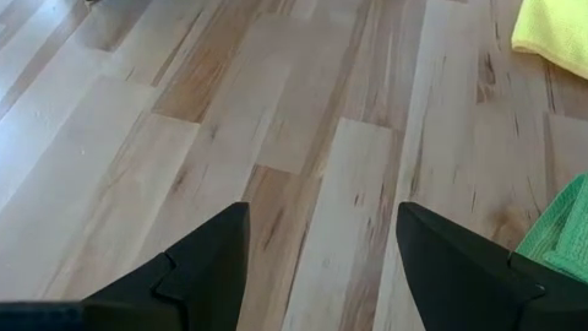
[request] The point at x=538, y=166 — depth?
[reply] about 248 millimetres
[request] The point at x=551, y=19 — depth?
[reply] about 286 millimetres
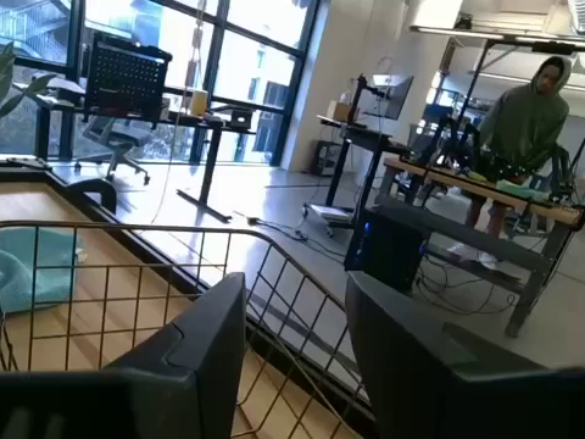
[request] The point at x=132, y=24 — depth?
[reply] about 3820 millimetres
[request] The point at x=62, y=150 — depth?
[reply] about 3501 millimetres
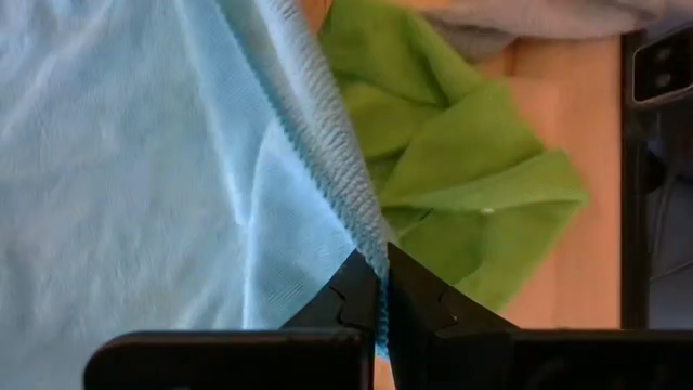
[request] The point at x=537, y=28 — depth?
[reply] about 272 millimetres
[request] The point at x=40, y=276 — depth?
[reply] about 216 millimetres
